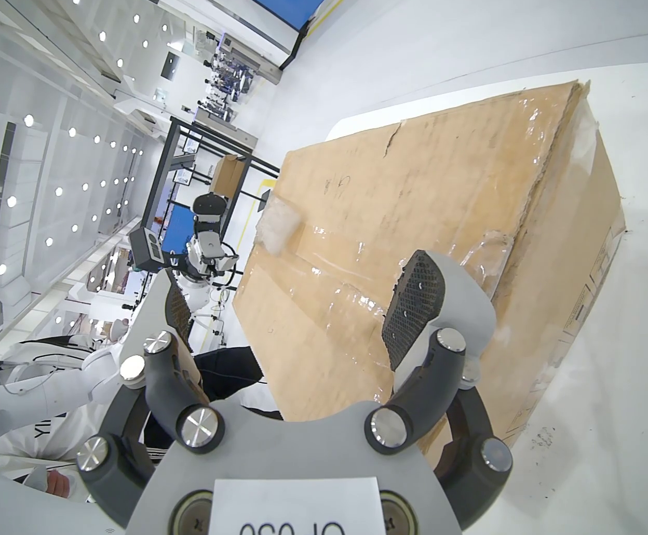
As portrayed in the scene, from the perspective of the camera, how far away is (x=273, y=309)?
0.261 metres

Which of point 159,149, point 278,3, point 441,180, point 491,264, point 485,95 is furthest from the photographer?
point 159,149

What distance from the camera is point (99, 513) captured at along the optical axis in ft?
1.051

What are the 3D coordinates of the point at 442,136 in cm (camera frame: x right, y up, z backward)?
(6.2, 7.0, -13.2)

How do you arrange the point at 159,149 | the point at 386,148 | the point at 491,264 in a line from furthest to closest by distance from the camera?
1. the point at 159,149
2. the point at 386,148
3. the point at 491,264

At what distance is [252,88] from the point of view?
405.1cm

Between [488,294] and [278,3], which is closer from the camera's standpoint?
[488,294]

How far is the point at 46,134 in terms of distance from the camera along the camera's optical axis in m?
3.596

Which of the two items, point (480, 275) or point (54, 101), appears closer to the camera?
point (480, 275)

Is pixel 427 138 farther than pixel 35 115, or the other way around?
pixel 35 115

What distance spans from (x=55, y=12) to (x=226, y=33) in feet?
8.126

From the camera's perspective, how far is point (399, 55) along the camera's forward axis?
1517mm

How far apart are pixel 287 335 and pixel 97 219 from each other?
7260 millimetres

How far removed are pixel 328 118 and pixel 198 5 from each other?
2.898m

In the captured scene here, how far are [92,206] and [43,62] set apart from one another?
2.816 meters

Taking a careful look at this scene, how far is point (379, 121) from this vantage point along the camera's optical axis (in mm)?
455

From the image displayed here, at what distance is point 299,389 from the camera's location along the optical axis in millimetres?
193

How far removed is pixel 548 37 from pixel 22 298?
7.540 meters

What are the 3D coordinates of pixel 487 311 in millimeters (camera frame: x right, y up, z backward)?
(47, -13, -74)

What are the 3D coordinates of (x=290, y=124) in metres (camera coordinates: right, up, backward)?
(-0.442, 1.712, -2.937)

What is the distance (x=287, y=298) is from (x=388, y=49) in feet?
7.006

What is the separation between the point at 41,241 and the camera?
14.054ft

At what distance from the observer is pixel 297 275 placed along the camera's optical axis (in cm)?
23.8
